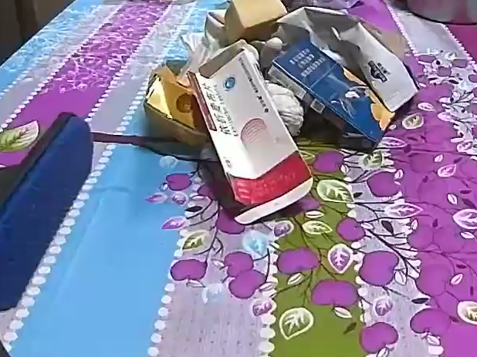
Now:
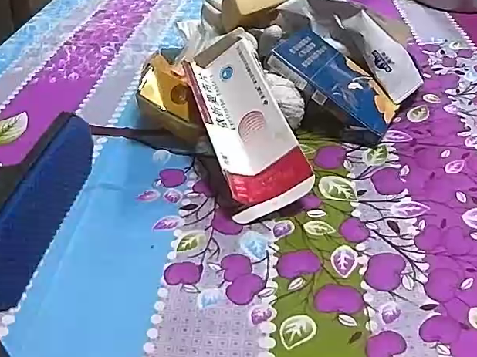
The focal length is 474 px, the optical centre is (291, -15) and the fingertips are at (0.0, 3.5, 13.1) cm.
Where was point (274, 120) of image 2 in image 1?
[275, 127]
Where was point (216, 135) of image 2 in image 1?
[220, 141]
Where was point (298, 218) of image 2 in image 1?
[297, 218]
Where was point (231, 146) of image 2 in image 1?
[234, 152]
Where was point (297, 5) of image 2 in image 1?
[297, 18]
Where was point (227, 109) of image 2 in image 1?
[230, 116]
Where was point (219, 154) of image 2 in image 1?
[223, 159]
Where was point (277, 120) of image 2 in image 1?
[278, 127]
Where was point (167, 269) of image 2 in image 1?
[173, 266]
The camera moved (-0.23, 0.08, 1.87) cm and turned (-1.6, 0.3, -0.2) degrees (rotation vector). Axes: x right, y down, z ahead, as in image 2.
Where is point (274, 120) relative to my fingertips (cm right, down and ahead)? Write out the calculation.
In image 1: (275, 127)
Lens distortion: small
With the camera's turn undone = (275, 127) rotated by (1.6, -0.3, 0.2) degrees = (272, 113)
Disparity in y = 113 − 120 = -7 px, too small to triangulate
Estimated depth ≈ 29.0 cm
Right of the camera ≈ -1.1 cm
Down from the camera ≈ 8.5 cm
Offset = (right, down, depth) − fingertips = (-1.1, 8.5, 29.0) − (0.0, 3.5, 13.1) = (-1.1, 5.0, 15.9) cm
Would closing now pinch that exact spot? no
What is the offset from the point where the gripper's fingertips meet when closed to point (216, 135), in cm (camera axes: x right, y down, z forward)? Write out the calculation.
In image 1: (220, 141)
Lens distortion: small
With the camera's turn undone = (220, 141) rotated by (1.6, -0.3, 0.2) degrees = (218, 126)
Disparity in y = 126 − 135 = -9 px, too small to triangulate
Estimated depth ≈ 28.2 cm
Right of the camera ≈ -4.7 cm
Down from the camera ≈ 9.3 cm
Offset = (right, down, depth) − fingertips = (-4.7, 9.3, 28.2) − (0.0, 3.5, 13.1) = (-4.7, 5.8, 15.1) cm
Would closing now pinch that exact spot? no
